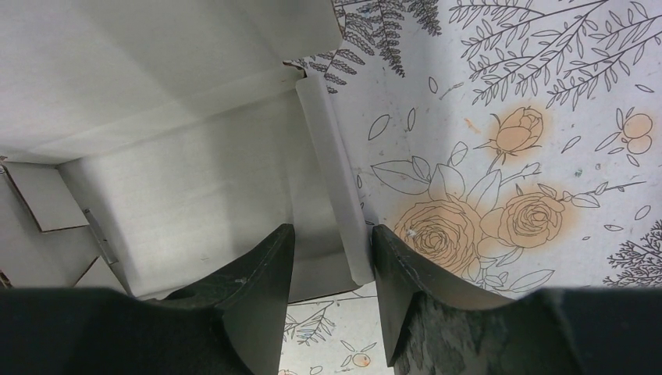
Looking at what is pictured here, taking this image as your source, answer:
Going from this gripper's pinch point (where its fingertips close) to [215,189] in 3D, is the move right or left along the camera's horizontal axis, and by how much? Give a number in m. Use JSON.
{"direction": "left", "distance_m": 0.052}

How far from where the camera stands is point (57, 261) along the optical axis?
0.146m

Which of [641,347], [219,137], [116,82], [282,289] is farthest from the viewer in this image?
[219,137]

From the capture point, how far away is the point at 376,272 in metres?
0.132

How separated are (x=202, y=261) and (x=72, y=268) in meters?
0.056

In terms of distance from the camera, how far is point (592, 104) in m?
0.129

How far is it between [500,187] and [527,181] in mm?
11

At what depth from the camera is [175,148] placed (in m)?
0.145

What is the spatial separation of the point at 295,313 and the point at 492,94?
0.135 metres

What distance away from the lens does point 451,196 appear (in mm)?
145

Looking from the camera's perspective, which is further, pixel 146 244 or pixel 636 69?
pixel 146 244

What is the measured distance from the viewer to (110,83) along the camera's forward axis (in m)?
0.095

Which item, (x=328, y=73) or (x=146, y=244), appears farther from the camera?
(x=146, y=244)

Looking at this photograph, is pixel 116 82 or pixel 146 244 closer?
pixel 116 82

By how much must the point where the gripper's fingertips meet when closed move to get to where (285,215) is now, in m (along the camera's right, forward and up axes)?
(-0.021, 0.002, 0.008)

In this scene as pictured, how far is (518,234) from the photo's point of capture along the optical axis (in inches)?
5.84

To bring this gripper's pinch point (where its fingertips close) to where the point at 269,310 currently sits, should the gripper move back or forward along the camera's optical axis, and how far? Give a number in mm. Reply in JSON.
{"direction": "back", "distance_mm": 55}

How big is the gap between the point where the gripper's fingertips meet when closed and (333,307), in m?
0.043

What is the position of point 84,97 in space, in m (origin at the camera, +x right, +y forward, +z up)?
(-0.074, 0.099, 0.028)

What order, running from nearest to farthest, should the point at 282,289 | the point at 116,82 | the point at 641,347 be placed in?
the point at 641,347 < the point at 116,82 < the point at 282,289

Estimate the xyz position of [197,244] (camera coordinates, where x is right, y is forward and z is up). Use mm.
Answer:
(-65, 159, -25)

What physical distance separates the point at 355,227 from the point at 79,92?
0.101 m

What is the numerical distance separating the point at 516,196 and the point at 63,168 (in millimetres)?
201

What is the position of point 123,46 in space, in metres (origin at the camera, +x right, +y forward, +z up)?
(-0.050, 0.079, 0.034)

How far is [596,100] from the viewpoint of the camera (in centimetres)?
12.9

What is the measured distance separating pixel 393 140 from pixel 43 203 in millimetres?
152

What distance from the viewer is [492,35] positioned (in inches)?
4.91
